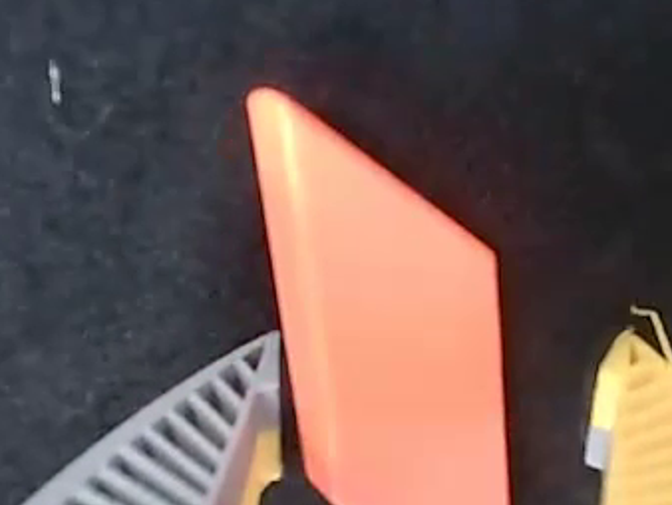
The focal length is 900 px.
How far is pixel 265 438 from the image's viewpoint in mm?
112

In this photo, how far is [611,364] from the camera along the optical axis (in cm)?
11.2

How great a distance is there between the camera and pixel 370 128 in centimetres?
9.9

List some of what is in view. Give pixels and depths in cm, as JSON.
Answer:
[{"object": "orange parallelogram", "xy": [390, 344], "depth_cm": 10.5}]

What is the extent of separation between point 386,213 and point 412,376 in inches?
0.86

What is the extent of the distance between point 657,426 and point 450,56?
0.05 m

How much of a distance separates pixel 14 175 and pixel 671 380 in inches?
3.18

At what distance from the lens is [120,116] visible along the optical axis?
0.325ft

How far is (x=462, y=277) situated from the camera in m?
0.10

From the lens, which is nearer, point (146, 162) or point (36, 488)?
point (146, 162)

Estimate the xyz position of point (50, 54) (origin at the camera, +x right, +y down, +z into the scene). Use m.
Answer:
(-0.030, -0.021, 0.096)

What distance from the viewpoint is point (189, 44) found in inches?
3.74

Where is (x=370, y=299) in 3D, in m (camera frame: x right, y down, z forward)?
(0.004, 0.005, 0.102)

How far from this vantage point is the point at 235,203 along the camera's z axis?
10.4cm

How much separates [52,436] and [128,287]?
0.03m

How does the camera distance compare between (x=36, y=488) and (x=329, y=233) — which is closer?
(x=329, y=233)

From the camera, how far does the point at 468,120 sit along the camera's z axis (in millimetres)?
98
